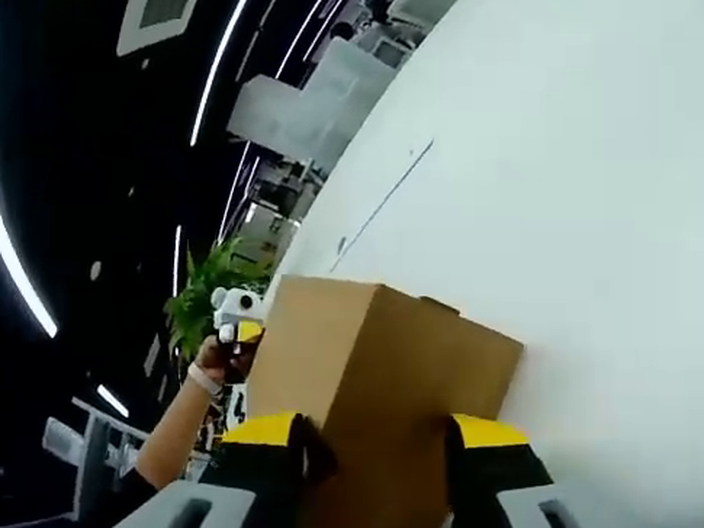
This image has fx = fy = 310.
Input: What's the distance to point 311,32 from the camera position? Tell me briefly.
Output: 4305mm or so.
Input: What's the depth to point 343,213? Tell me briefly.
Output: 617mm, roughly.
Input: depth of point 353,131
Tell me briefly.
Output: Somewhere near 1029mm.
Input: What's the length of the vector from point 343,213 to point 336,139? Tell me briefly.
Output: Estimated: 581mm.
Input: Tell me how far into the scene point 205,95 sits, measured from the camera. Answer in a sentence.
Output: The depth is 3437mm.
Input: Estimate, in the real 3D scene, the distance from point 205,95 to point 338,398. Answer in a sentence.
Output: My estimate is 4614mm.
